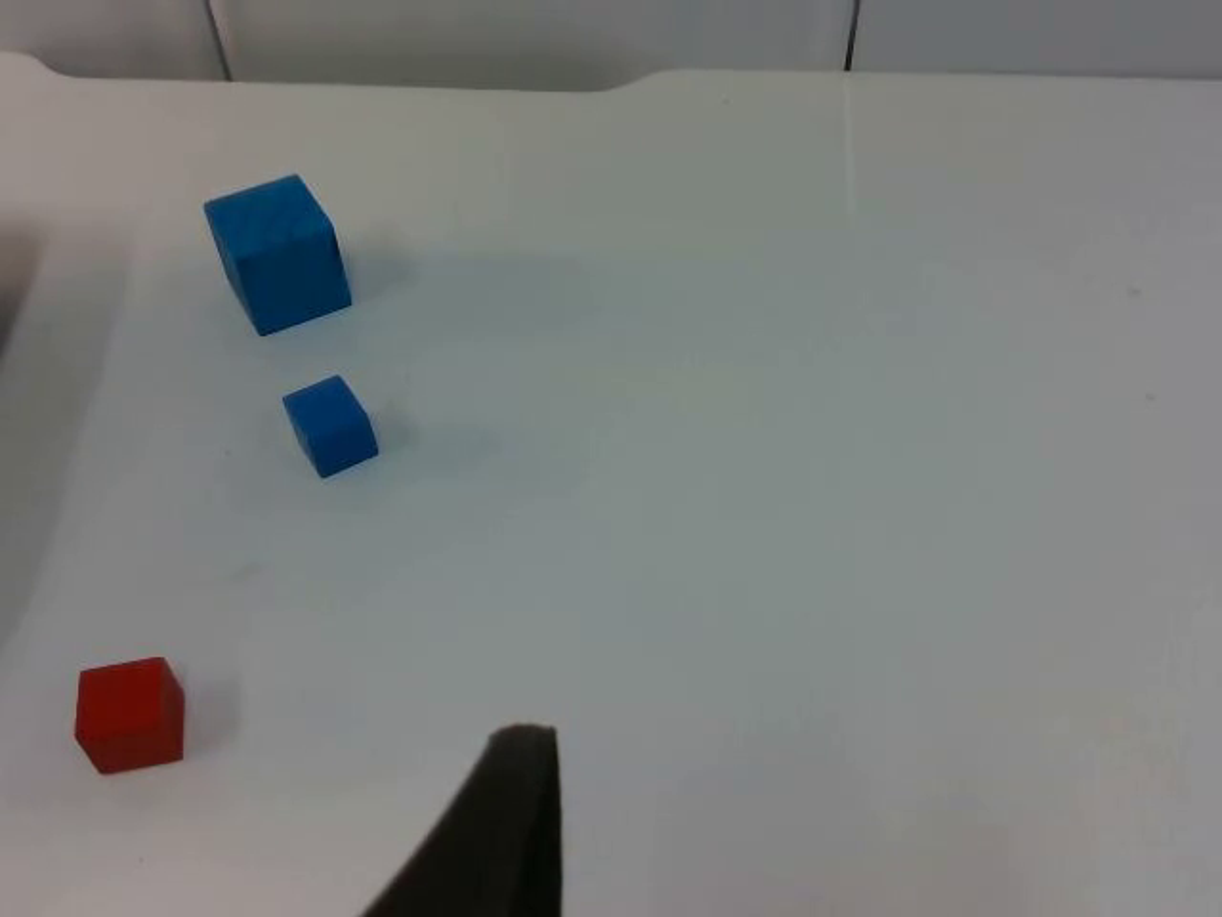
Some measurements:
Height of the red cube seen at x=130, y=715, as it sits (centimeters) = 3
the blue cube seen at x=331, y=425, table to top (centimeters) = 3
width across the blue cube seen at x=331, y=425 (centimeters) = 3
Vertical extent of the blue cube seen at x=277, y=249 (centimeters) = 6
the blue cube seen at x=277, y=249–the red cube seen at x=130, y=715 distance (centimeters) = 23
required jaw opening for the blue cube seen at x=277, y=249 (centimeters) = 5
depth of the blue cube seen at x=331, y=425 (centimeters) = 51
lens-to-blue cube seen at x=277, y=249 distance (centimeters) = 55
